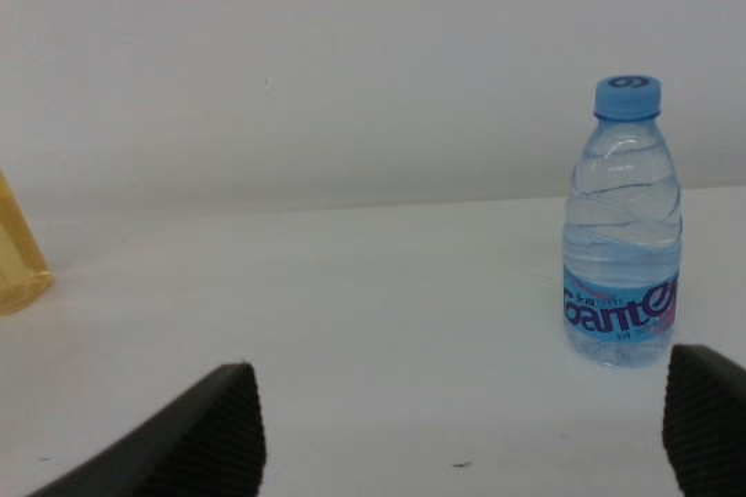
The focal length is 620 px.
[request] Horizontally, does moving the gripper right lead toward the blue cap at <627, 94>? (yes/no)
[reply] Yes.
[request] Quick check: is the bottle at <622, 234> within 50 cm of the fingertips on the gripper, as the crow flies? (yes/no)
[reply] Yes.
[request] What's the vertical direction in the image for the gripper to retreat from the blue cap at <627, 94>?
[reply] Down.
